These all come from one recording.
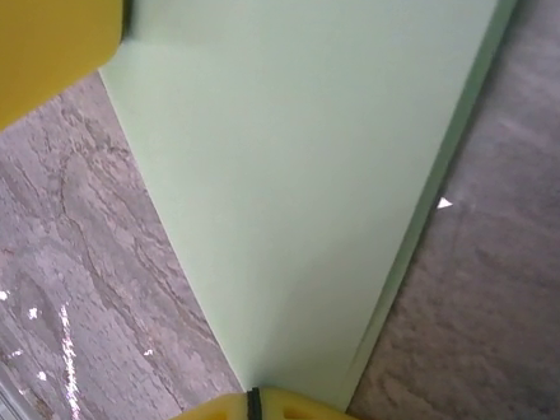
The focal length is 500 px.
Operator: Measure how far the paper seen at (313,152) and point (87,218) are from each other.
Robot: 2.7 inches
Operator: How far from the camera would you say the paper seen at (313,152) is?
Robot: 2.6 inches
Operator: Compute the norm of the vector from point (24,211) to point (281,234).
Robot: 3.7 inches
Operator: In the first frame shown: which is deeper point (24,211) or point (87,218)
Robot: point (24,211)
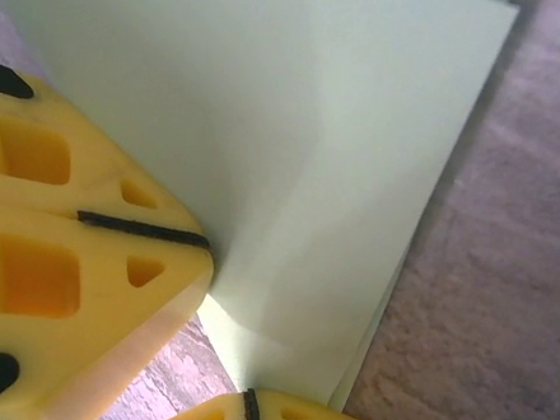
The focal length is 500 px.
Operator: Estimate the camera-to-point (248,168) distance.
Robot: 2.7 inches
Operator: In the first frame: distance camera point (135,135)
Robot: 3.6 inches
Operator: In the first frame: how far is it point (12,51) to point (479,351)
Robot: 2.8 inches
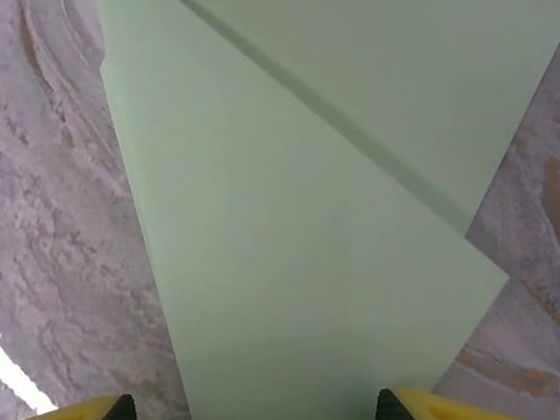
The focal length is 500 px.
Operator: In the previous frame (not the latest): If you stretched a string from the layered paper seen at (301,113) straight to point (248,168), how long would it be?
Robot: 0.5 inches
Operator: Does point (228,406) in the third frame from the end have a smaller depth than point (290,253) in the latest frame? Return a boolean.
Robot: true
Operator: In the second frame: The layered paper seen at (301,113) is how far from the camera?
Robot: 2.4 inches
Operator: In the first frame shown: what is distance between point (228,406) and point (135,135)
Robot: 2.0 inches
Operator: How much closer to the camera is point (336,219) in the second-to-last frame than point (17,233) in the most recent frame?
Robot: 2.0 inches
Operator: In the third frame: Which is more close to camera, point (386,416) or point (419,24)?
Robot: point (386,416)
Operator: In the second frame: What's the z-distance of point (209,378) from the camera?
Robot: 4.0 inches
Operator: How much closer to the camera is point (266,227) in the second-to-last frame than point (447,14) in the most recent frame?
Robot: 2.1 inches
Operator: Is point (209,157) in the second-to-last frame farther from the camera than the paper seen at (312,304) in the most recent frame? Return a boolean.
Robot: false
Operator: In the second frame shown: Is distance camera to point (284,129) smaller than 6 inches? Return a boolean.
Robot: true
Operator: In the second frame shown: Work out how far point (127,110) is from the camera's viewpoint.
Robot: 3.1 inches
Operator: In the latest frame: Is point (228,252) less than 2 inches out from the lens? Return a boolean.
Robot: false
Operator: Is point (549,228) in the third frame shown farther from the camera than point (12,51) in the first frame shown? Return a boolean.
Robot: true
